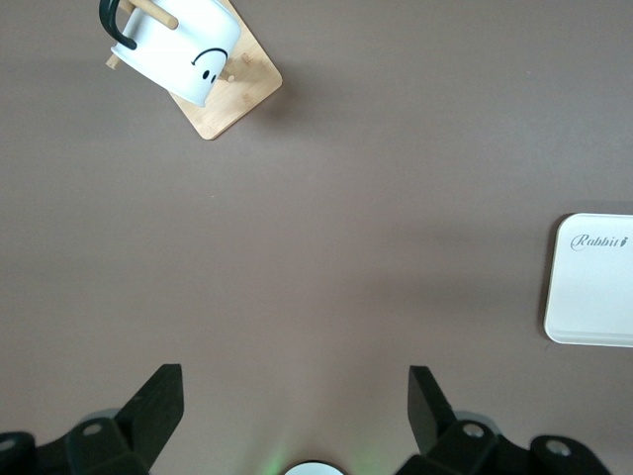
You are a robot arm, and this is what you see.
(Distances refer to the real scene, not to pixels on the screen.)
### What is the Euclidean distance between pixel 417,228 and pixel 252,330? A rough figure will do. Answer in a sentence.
A string stretched from pixel 417,228 to pixel 252,330 would measure 336 mm.

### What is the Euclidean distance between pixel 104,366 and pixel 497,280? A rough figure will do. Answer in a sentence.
A string stretched from pixel 104,366 to pixel 497,280 would measure 721 mm.

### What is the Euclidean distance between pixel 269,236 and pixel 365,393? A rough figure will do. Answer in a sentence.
A string stretched from pixel 269,236 to pixel 365,393 would measure 330 mm.

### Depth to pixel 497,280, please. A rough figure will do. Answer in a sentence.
The depth of pixel 497,280 is 640 mm.

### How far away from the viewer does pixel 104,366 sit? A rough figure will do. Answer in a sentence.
The distance between the lens and pixel 104,366 is 708 mm.

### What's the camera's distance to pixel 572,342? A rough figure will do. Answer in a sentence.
By my estimate, pixel 572,342 is 644 mm from the camera.

